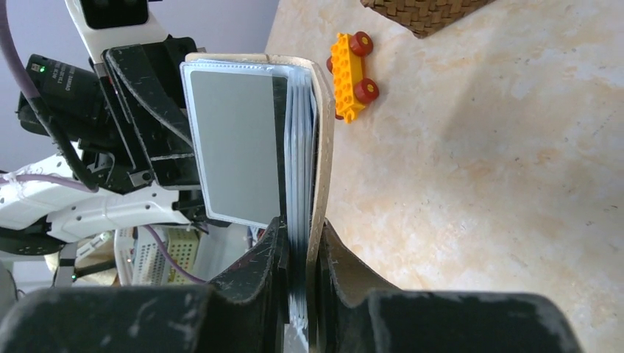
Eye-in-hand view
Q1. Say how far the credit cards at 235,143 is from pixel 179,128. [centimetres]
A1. Roughly 4.9 cm

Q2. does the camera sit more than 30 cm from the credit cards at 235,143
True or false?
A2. False

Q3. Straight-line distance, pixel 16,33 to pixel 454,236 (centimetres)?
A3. Roughly 74.1 cm

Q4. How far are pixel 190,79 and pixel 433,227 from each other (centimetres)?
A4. Roughly 23.2 cm

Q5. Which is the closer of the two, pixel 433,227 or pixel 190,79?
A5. Pixel 190,79

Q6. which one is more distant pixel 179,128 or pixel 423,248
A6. Pixel 423,248

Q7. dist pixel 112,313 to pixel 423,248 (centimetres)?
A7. Roughly 29.3 cm

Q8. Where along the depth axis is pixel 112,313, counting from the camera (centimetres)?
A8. Roughly 3.2 cm

